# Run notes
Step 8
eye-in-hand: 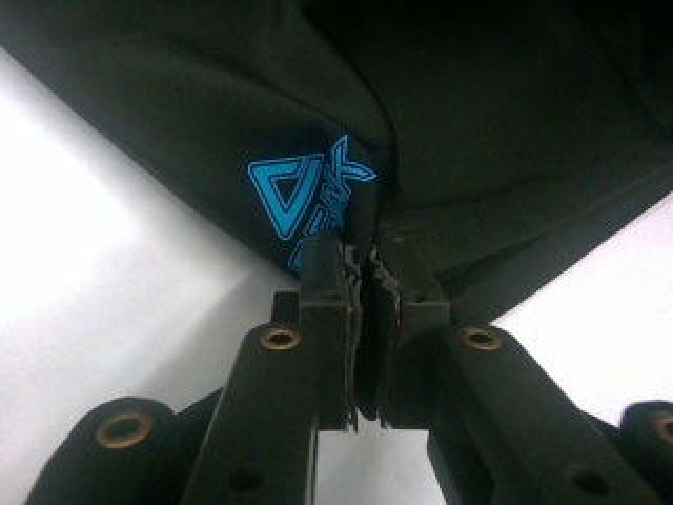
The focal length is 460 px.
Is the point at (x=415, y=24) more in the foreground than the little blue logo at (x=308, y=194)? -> Nope
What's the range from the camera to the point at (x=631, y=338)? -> Around 13.7 centimetres
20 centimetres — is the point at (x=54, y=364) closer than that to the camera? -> Yep
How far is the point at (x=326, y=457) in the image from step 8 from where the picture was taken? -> Around 11.1 centimetres
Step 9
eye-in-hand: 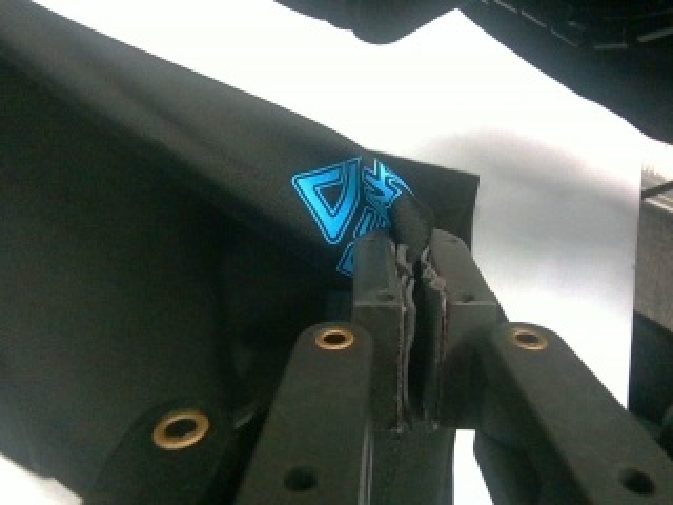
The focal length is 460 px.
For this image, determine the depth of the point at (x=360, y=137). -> Around 28.1 centimetres
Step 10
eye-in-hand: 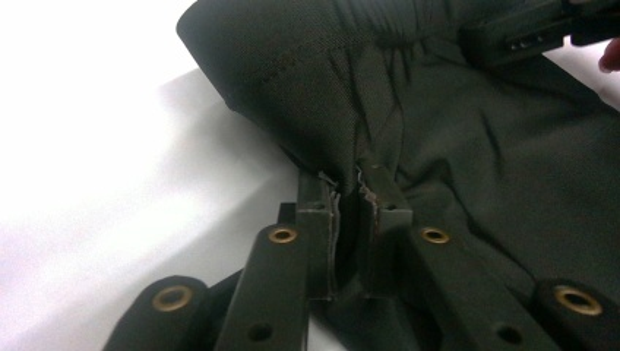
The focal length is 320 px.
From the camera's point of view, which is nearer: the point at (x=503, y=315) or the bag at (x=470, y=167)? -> The point at (x=503, y=315)
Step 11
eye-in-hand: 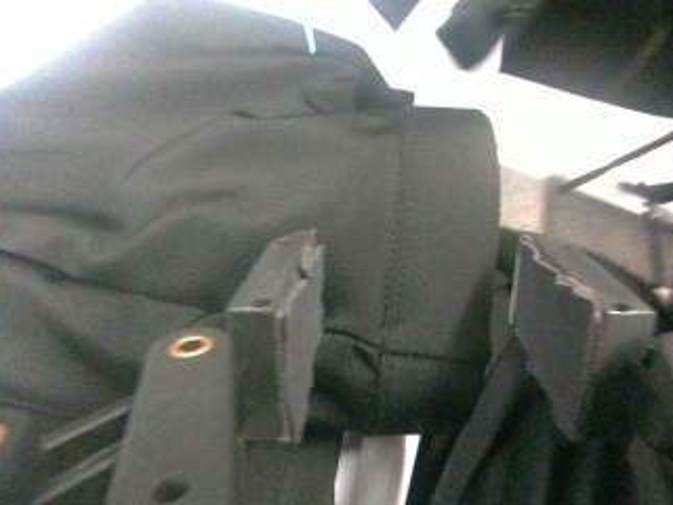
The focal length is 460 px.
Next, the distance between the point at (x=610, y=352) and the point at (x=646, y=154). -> Around 108.0 centimetres
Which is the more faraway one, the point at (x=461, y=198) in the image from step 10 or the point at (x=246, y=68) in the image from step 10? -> The point at (x=461, y=198) in the image from step 10
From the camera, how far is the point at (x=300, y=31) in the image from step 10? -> Around 9.8 centimetres
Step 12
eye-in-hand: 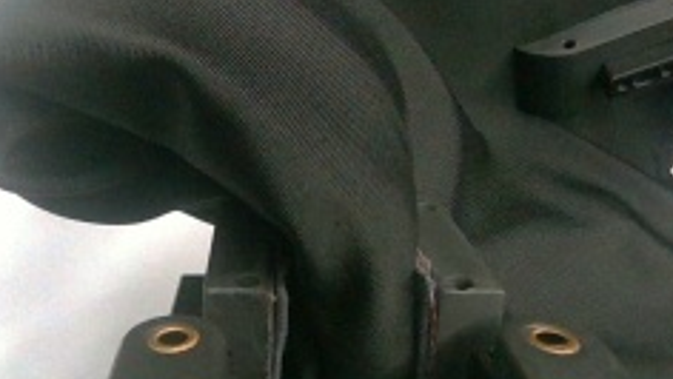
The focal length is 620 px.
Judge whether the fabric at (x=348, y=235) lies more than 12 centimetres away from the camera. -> Nope
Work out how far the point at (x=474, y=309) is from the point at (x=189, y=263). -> Around 20.3 centimetres
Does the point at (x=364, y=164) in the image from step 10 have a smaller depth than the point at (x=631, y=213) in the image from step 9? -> Yep
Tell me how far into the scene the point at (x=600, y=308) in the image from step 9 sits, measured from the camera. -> Around 23.3 centimetres
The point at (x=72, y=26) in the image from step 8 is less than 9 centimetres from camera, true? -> Nope
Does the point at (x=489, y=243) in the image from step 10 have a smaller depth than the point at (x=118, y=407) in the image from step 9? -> Yep
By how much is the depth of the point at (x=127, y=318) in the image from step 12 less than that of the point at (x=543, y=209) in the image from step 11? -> 80.1 centimetres
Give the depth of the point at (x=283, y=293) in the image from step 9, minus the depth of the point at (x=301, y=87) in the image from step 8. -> 7.8 centimetres
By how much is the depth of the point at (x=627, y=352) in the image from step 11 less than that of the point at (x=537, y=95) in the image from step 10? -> 11.6 centimetres
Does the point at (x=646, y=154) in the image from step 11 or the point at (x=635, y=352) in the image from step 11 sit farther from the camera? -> The point at (x=646, y=154) in the image from step 11
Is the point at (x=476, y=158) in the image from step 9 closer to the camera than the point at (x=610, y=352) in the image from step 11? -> Nope
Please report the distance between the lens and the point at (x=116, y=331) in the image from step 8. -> Around 11.3 centimetres
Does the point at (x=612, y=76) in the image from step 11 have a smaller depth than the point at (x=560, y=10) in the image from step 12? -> Nope
